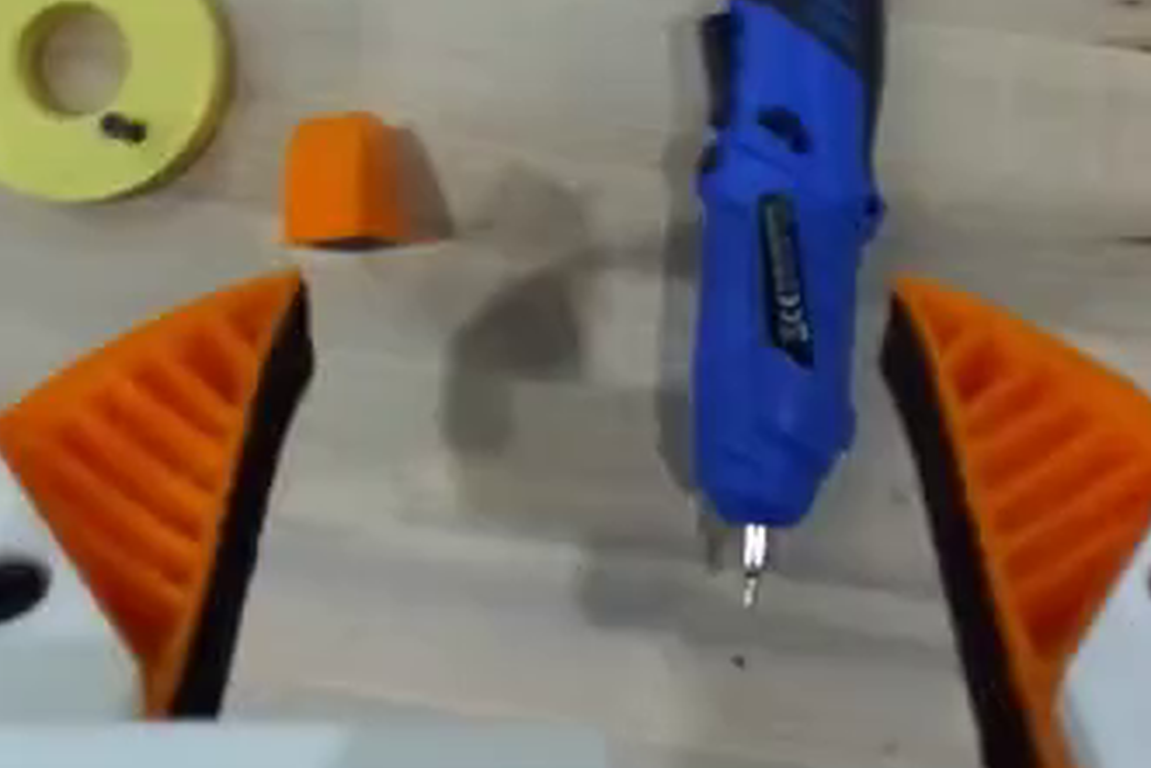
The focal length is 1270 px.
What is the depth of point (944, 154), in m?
0.406
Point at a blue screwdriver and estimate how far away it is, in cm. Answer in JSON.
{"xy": [794, 39], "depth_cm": 37.0}
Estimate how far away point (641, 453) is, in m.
0.404
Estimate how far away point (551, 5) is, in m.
0.410
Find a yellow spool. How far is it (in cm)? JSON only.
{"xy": [67, 158], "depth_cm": 39.4}
